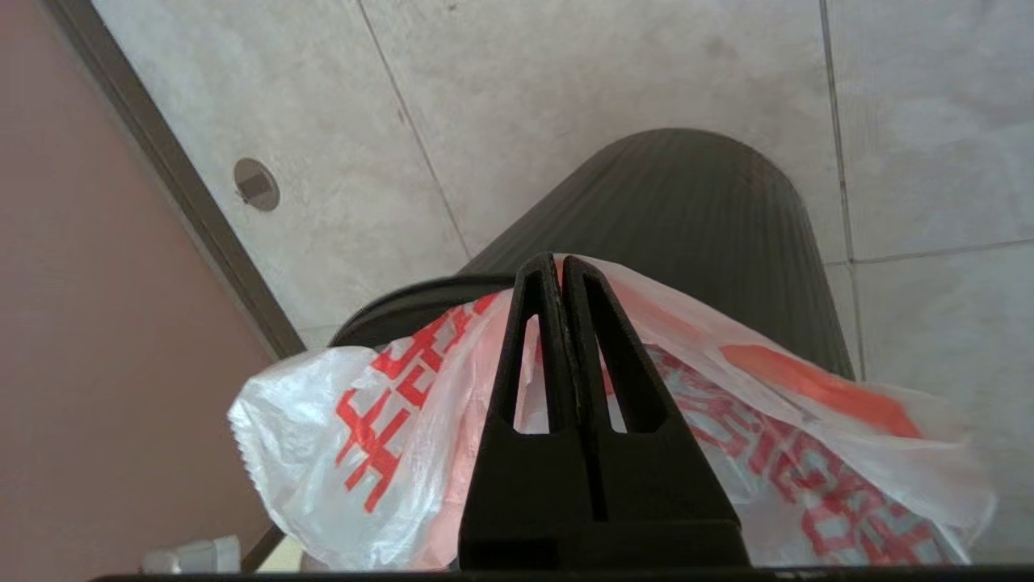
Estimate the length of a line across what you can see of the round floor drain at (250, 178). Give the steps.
Real size ≈ 6.2 cm
Opposite edges: (237, 161), (274, 208)
Size in pixels = √((274 − 237)² + (208 − 161)²) = 60 px
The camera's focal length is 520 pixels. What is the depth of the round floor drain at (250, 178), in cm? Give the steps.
Depth = focal length × real size / size in pixels = 520 × 6.2 / 60 = 53.7 cm
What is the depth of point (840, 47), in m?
0.297
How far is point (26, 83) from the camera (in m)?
0.471
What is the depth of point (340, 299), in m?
0.604
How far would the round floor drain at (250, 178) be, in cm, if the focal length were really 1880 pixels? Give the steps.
Depth = focal length × real size / size in pixels = 1880 × 6.2 / 60 = 194.3 cm
